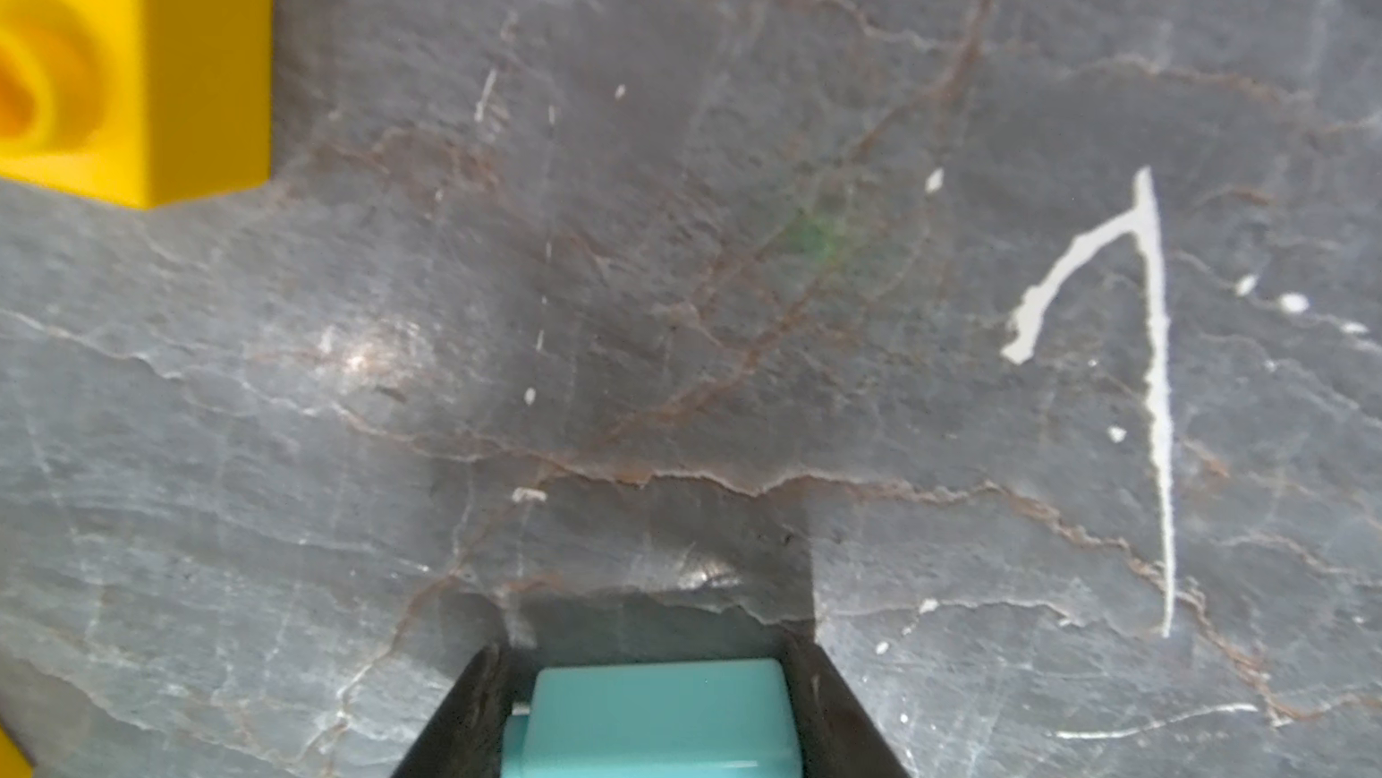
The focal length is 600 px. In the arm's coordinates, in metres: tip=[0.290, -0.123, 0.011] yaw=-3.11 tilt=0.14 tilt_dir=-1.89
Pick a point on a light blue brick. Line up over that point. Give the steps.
Light blue brick: at (655, 775)
Spot straight below the gripper: (649, 689)
Gap right in the picture: about 0.000 m
Gap up in the picture: about 0.002 m
Picture right, in the arm's axes = (cos(yaw), sin(yaw)) = (cos(-3.11), sin(-3.11)) = (-1.000, -0.032)
Picture up, in the arm's axes = (-sin(yaw), cos(yaw)) = (0.032, -1.000)
Move = gap right * picture right + gap up * picture up = 0.000 * (-1.000, -0.032) + 0.002 * (0.032, -1.000) = (0.000, -0.002) m
Target = tip + move = (0.290, -0.123) + (0.000, -0.002) = (0.290, -0.125) m
Distance to move = sqrt(0.000^2 + (-0.002)^2) = 0.002 m
Lined up before moving (within 0.02 m)? 0.002 < 0.02, so yes
